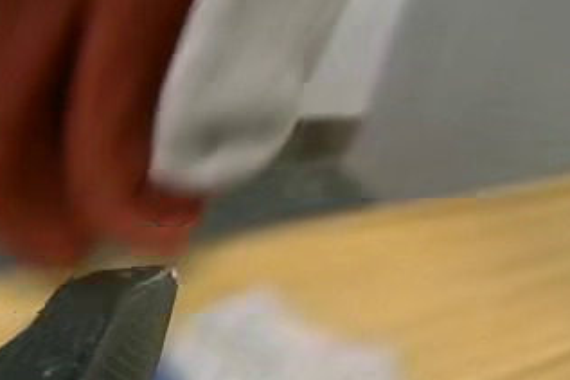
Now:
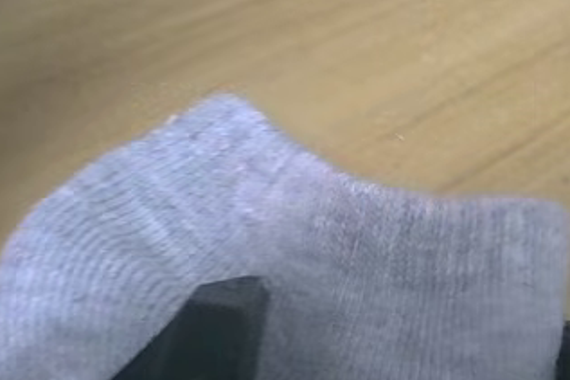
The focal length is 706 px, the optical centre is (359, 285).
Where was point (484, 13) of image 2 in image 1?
[501, 281]
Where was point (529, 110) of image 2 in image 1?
[514, 333]
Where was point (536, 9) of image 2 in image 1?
[528, 284]
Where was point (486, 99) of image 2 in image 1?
[493, 323]
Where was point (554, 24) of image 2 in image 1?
[536, 294]
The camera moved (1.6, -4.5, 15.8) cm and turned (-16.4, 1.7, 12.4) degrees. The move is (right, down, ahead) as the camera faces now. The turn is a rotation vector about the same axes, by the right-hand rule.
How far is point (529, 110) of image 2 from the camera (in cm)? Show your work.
Match in image 1: (514, 333)
Lens distortion: small
Corrected for the turn = (514, 333) rotated by (16.4, -1.7, -12.4) degrees = (481, 97)
Shift in x = 481 - 529 = -48 px
Pixels from centre = 481 - 359 = 122 px
Depth = (focal length * move right - pixels from centre * move ahead) / shift = (706 * 1.6 - 122 * 15.8) / (-48) = (1129.6 - 1927.6) / (-48) = -798 / (-48) = 16.6 cm
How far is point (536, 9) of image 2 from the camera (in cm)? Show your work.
Match in image 1: (528, 284)
Lens distortion: small
Corrected for the turn = (528, 284) rotated by (16.4, -1.7, -12.4) degrees = (487, 42)
Shift in x = 487 - 536 = -49 px
Pixels from centre = 487 - 359 = 128 px
Depth = (focal length * move right - pixels from centre * move ahead) / shift = (706 * 1.6 - 128 * 15.8) / (-49) = (1129.6 - 2022.4) / (-49) = -892.8 / (-49) = 18.2 cm
